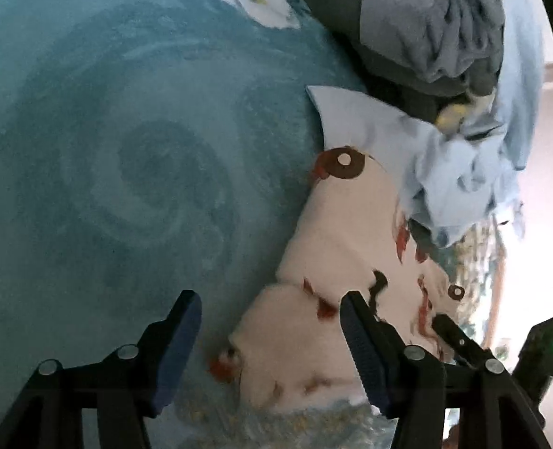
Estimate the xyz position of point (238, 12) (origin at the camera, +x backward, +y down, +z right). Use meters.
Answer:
(-0.172, -0.157, -0.027)

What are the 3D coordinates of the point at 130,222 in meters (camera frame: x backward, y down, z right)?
(-0.129, -0.001, -0.071)

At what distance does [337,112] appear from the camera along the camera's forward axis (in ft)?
0.65

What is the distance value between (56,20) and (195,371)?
0.22 meters

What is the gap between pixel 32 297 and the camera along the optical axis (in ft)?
0.31

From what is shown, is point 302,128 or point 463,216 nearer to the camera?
point 302,128

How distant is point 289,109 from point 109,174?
131mm

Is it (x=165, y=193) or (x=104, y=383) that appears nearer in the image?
(x=104, y=383)

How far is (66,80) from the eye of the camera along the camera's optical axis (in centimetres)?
10.5

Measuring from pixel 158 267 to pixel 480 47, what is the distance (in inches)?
12.57

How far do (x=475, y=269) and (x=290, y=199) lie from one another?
0.55 metres

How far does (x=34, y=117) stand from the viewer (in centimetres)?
9.6

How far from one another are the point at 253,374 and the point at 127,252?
8.9 centimetres

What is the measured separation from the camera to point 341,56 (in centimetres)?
24.1

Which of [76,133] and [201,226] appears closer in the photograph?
[76,133]

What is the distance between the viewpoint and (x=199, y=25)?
0.501ft

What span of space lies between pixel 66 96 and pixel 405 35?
23.2 cm

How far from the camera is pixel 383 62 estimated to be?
216mm

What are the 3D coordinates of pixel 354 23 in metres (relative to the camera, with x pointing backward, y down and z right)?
(-0.197, -0.169, 0.068)

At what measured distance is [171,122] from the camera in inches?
5.64

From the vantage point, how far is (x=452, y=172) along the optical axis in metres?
0.26

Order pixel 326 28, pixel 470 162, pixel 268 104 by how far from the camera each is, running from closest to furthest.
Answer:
pixel 268 104
pixel 326 28
pixel 470 162

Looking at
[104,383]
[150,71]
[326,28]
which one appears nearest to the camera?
[104,383]
